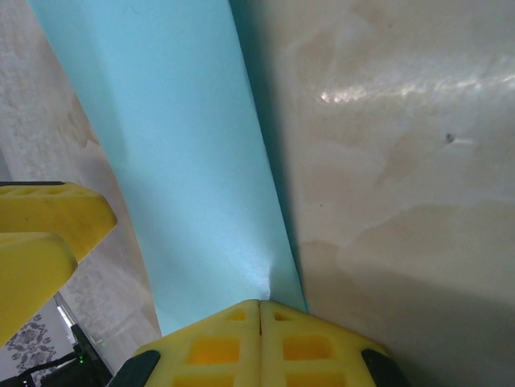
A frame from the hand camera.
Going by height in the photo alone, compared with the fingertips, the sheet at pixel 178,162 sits higher.
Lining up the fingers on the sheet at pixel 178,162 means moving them 1.0 inches to the left and 1.5 inches up.
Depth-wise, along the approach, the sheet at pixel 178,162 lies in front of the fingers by 1.1 inches.
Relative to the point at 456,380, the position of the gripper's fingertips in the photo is higher.
